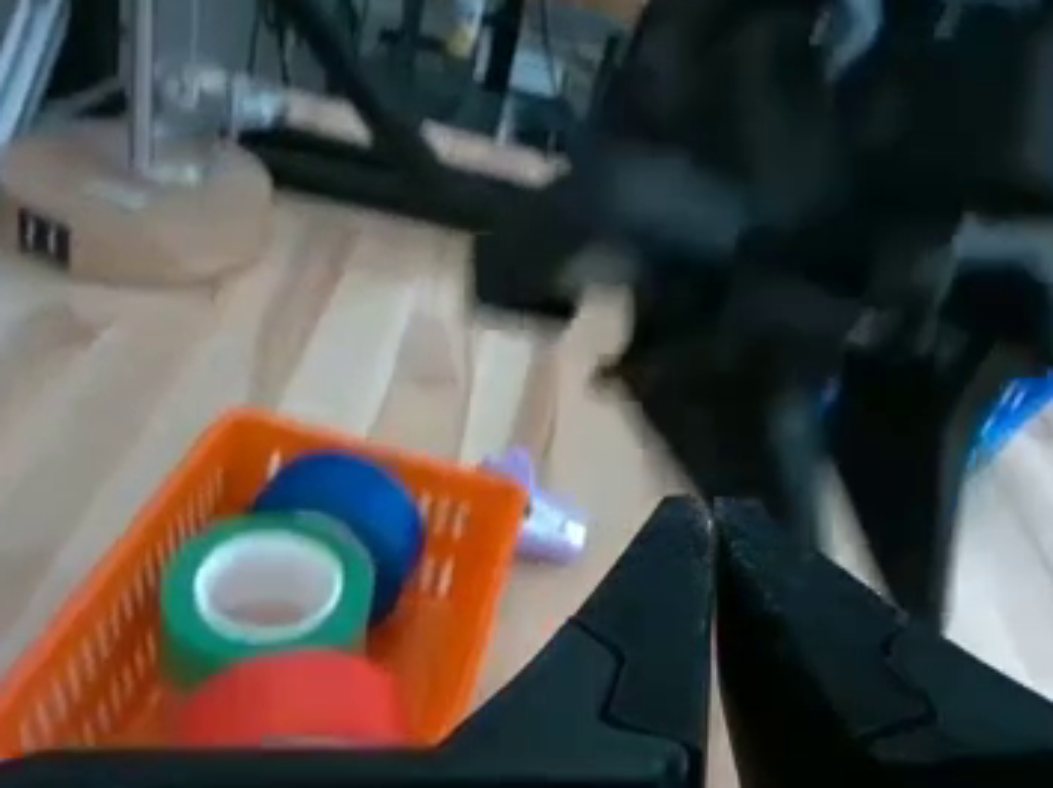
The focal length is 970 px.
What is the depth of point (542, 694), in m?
0.064
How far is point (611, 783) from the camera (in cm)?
3.5
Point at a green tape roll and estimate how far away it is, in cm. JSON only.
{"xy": [257, 593], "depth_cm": 29.4}
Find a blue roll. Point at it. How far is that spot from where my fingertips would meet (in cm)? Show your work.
Where the fingertips would meet: at (734, 550), depth ≈ 10.9 cm
Blue roll: at (346, 509), depth ≈ 32.2 cm
Forward = object depth - fingertip depth = 32.2 - 10.9 = 21.3 cm
Right of the fingertips ≈ -10.8 cm
Down from the fingertips ≈ 2.3 cm
Straight-line distance = sqrt(forward^2 + right^2 + down^2) = sqrt(21.3^2 + (-10.8)^2 + 2.3^2) = 24.0 cm
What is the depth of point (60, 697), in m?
0.256
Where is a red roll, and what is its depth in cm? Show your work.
Location: (272, 703)
Edges: (188, 698), (400, 698)
Size in pixels = 400 - 188 = 212 px
Real size ≈ 5.5 cm
Distance from the camera = focal length * real size / size in pixels = 970 * 5.5 / 212 = 25.2 cm
